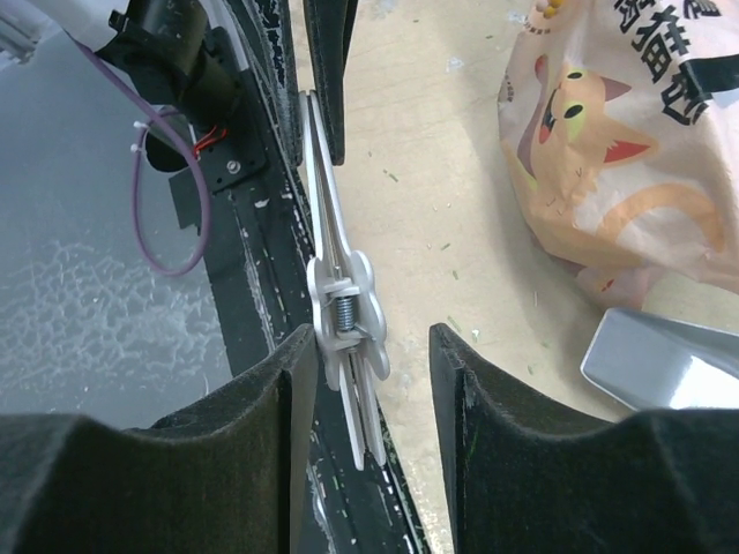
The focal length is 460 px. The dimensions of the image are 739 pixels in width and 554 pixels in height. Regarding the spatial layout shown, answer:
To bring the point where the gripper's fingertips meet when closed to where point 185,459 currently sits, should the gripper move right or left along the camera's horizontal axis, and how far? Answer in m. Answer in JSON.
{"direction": "left", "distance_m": 0.019}

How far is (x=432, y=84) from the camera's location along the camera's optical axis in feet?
1.41

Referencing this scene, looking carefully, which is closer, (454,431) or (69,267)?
(454,431)

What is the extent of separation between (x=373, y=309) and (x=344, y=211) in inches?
11.37

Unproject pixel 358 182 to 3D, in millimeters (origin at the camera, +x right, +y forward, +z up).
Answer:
(-18, 432, 95)

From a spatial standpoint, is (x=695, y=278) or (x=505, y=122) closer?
(x=695, y=278)

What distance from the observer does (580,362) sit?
0.34 metres

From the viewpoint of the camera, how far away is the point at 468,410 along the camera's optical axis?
86 mm

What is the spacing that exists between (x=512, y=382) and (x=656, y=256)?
0.19 metres

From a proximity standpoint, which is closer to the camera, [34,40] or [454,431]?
[454,431]

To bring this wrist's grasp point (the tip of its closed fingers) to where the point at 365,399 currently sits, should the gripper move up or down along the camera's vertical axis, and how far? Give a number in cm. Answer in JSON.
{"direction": "down", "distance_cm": 2.8}

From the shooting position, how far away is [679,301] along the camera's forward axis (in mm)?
329

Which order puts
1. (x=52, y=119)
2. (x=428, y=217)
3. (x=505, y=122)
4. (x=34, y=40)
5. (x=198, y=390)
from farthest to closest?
(x=34, y=40) > (x=52, y=119) > (x=198, y=390) > (x=428, y=217) > (x=505, y=122)

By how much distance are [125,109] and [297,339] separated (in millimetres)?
550

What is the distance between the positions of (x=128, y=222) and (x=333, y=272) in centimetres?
44.2

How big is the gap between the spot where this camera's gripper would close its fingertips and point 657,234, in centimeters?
17.1

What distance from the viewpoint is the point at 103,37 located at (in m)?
0.35

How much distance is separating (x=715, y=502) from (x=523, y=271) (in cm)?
35.2

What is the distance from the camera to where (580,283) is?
335 millimetres

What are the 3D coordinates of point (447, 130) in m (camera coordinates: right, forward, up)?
(0.064, 0.414, 0.139)

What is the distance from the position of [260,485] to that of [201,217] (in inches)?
17.42

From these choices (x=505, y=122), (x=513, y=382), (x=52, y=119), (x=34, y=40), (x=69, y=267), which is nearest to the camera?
(x=513, y=382)

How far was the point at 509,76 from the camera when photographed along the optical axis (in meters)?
0.33

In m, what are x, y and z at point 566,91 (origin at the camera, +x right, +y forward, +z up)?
(0.115, 0.273, 0.116)

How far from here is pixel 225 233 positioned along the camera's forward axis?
459 mm

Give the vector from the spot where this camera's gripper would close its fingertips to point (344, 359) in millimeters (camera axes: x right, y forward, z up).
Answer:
(-10, 8, -11)

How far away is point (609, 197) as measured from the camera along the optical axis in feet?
0.82
